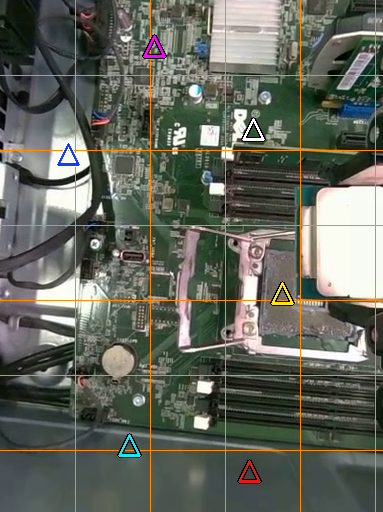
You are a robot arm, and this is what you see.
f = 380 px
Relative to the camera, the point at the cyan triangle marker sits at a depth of twenty-one centimetres.
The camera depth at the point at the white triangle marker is twenty-four centimetres.
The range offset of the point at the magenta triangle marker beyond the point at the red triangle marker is five centimetres.
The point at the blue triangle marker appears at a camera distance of twenty-six centimetres.
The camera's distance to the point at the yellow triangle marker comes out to twenty-three centimetres.
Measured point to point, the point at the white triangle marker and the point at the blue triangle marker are twelve centimetres apart.
